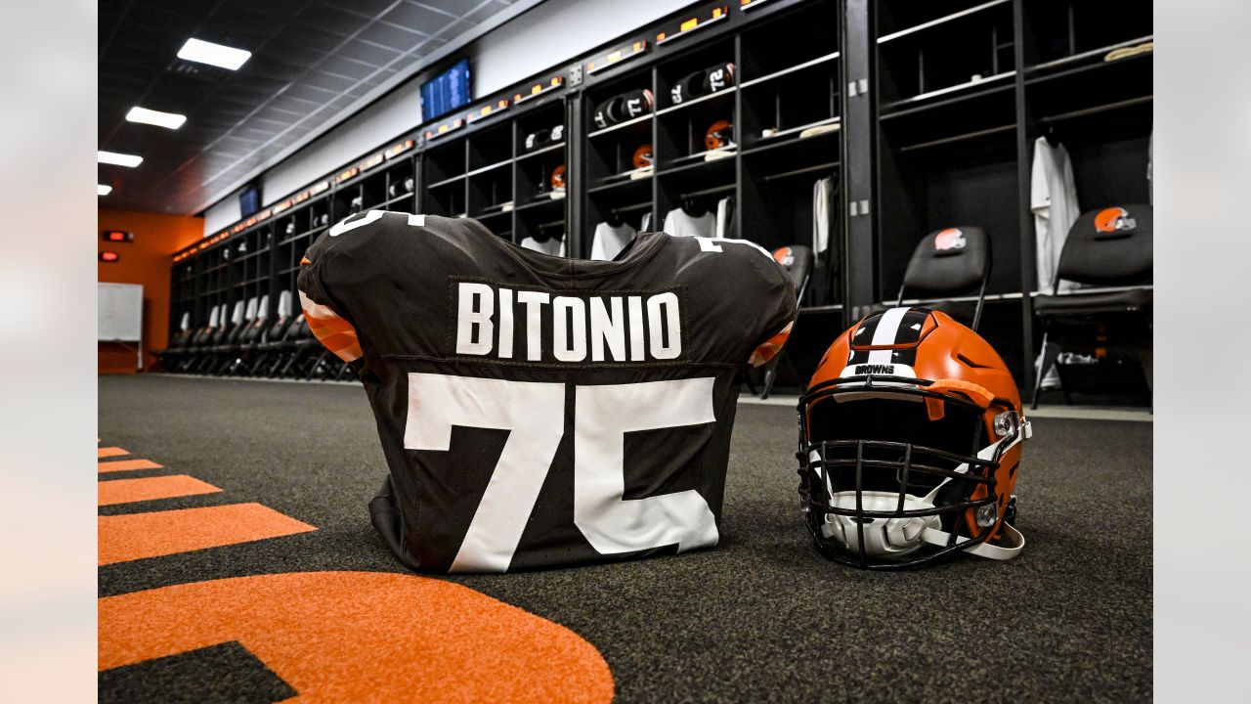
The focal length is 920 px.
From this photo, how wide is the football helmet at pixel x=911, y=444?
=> about 10.8 inches
